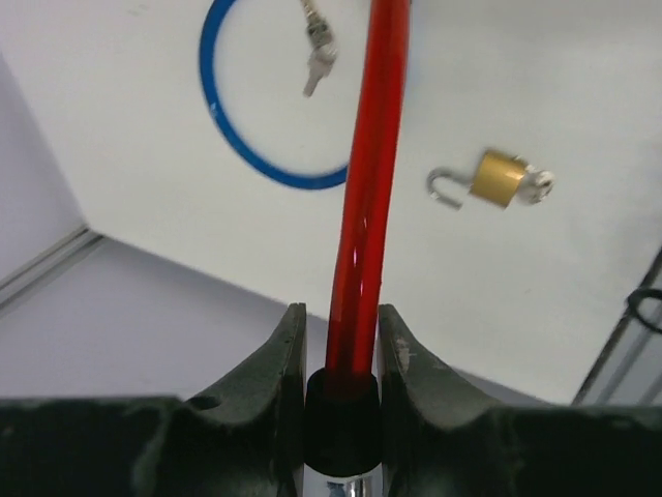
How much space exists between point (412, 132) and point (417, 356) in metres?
0.277

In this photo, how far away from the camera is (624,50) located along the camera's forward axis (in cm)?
24.6

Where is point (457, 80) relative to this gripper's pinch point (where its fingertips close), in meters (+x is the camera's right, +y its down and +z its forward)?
(0.082, -0.135, 0.153)

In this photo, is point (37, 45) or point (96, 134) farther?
point (96, 134)

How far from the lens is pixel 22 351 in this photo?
581 mm

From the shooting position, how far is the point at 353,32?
0.318 metres

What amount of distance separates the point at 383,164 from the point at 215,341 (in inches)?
20.26

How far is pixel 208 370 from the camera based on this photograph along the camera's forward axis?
1.808 feet

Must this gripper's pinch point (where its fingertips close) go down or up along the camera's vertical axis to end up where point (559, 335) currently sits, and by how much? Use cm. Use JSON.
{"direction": "down", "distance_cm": 6.1}

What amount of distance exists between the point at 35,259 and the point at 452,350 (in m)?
0.606

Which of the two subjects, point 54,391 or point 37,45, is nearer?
point 37,45

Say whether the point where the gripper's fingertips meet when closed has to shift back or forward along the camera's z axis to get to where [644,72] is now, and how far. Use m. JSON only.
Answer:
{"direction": "forward", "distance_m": 0.099}

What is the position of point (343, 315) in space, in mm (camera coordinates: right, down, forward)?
(3, 17, 116)

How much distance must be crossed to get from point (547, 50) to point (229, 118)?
0.280m

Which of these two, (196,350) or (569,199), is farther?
(196,350)

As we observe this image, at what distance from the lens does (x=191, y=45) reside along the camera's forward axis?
0.395 meters

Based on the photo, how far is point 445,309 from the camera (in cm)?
44.4

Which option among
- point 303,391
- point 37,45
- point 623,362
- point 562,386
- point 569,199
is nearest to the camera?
point 303,391

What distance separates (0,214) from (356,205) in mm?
673

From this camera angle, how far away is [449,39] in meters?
0.290

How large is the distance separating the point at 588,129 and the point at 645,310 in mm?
158

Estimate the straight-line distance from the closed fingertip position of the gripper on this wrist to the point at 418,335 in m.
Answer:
0.360

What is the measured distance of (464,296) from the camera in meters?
0.420

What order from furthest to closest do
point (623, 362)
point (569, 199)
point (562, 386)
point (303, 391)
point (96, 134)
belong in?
point (96, 134) → point (562, 386) → point (623, 362) → point (569, 199) → point (303, 391)

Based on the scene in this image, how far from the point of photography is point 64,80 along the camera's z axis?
0.513m

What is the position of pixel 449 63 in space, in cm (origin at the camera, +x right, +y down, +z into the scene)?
(8.0, -12.5, 29.9)

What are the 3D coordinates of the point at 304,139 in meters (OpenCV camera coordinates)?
(-0.023, -0.097, 0.398)
